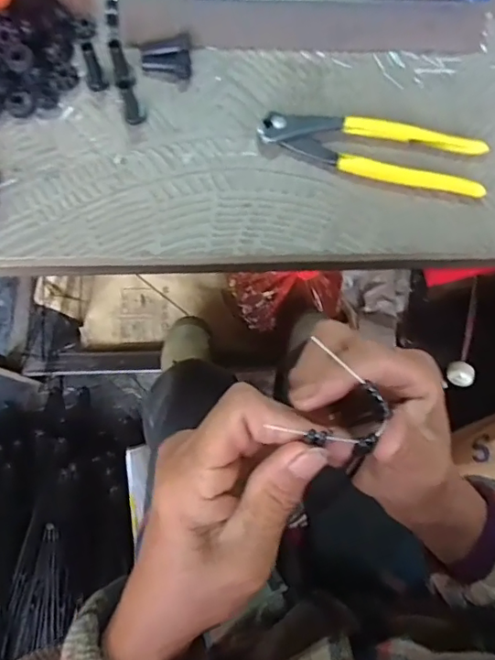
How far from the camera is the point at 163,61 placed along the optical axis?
39.2 centimetres

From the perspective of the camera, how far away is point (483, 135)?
15.35 inches

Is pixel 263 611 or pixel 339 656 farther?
pixel 263 611

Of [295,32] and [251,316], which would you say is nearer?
[295,32]

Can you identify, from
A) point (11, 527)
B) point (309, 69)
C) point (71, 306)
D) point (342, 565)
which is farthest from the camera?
point (71, 306)

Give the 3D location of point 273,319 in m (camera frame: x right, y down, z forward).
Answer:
(0.050, -0.023, 1.035)

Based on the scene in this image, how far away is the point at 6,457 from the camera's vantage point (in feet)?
3.332

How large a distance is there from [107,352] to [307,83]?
29.66 inches

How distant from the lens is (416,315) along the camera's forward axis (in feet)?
4.040

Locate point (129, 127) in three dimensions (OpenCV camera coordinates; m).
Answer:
(-0.088, -0.150, 0.385)

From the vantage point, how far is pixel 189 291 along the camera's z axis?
42.22 inches

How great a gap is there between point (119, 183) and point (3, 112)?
0.338 ft

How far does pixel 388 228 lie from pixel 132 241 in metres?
0.180

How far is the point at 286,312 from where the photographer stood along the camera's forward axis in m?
1.041

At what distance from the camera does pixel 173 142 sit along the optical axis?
0.382 m

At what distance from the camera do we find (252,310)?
1042 mm

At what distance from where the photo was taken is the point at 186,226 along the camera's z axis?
1.202ft

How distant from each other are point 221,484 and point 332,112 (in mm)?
295

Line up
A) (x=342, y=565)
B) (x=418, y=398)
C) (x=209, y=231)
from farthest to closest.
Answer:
(x=342, y=565) → (x=209, y=231) → (x=418, y=398)

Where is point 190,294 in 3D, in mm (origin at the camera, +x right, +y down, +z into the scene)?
(-114, -74, 1072)

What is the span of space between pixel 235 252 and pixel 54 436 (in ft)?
2.544

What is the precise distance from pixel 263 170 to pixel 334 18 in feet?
0.466
